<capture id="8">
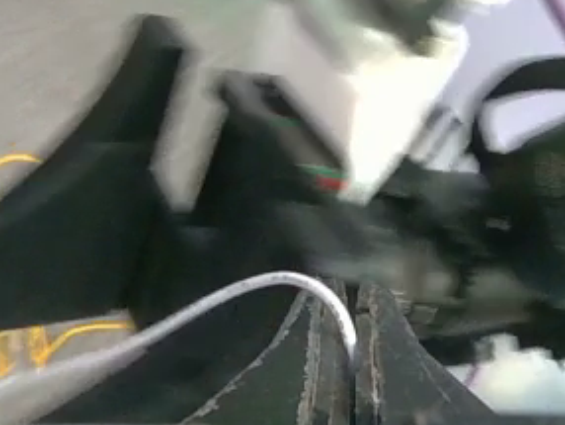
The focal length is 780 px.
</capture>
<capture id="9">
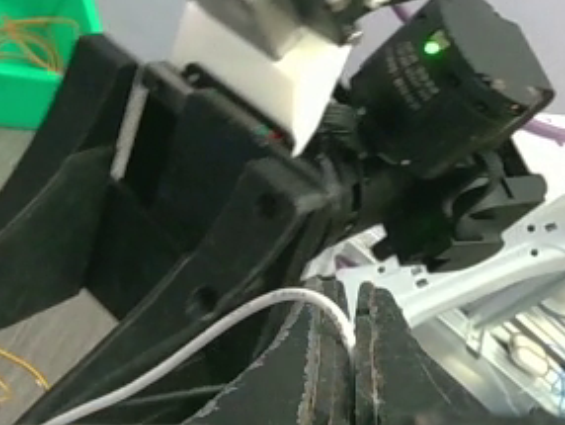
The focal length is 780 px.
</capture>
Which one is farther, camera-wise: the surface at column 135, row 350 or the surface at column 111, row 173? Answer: the surface at column 111, row 173
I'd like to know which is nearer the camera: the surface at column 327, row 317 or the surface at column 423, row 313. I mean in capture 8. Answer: the surface at column 327, row 317
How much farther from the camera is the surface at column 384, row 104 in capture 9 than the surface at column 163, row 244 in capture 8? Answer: 5.2 centimetres
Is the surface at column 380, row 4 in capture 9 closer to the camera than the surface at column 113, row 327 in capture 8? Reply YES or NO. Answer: YES
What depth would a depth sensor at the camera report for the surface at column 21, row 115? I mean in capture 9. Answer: approx. 66.9 centimetres
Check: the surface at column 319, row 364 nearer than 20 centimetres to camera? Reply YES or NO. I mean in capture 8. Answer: YES
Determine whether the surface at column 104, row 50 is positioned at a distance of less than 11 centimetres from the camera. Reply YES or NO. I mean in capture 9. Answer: NO
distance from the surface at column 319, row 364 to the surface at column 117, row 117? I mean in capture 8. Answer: approx. 14.0 centimetres
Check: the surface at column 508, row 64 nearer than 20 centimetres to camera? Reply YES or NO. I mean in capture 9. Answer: NO
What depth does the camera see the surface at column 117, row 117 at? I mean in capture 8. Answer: approx. 21.9 centimetres
